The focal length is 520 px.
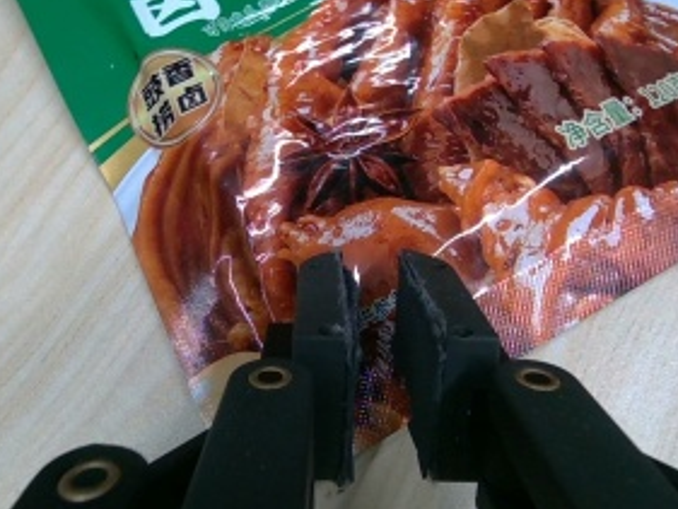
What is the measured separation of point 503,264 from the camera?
0.363 ft

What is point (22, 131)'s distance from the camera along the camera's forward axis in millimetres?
135

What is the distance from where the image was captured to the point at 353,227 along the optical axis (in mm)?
100

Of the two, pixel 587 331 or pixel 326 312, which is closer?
pixel 326 312

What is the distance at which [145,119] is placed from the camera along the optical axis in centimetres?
12.7

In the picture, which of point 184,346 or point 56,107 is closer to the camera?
point 184,346

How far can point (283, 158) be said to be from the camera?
11.7cm

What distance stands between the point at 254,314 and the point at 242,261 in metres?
0.01

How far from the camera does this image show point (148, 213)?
0.12m

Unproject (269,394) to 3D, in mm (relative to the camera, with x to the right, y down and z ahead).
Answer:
(-9, 17, 64)

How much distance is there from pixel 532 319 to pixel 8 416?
112 millimetres

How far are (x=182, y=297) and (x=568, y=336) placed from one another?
3.32 inches

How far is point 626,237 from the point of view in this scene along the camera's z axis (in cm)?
11.6

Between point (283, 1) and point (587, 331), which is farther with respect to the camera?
point (283, 1)

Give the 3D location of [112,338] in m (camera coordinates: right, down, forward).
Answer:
(-0.050, 0.019, 0.113)

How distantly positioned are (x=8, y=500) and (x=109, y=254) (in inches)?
2.15

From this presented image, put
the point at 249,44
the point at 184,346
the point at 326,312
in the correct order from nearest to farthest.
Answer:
the point at 326,312
the point at 184,346
the point at 249,44

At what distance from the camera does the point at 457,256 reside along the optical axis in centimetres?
11.0

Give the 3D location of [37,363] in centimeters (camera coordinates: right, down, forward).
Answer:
(-6.6, 2.4, 11.1)

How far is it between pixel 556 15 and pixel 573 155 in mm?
43

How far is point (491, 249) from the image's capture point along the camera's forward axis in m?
0.11

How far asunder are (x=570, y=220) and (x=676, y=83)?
0.165 ft

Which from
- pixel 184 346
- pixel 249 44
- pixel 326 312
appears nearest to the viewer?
pixel 326 312
